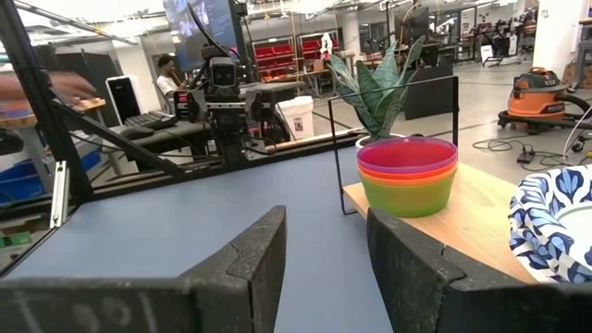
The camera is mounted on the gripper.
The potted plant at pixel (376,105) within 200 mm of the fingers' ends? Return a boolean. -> false
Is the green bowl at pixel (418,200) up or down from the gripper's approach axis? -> down
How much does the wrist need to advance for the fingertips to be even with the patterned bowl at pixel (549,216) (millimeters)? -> 102 mm
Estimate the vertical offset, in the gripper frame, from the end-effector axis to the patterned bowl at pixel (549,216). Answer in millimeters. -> down by 58 mm
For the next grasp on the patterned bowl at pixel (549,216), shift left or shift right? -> right
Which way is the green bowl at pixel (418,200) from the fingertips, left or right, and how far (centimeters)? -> right by 12.8 cm
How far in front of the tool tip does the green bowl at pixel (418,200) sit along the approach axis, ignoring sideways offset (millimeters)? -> 212 mm
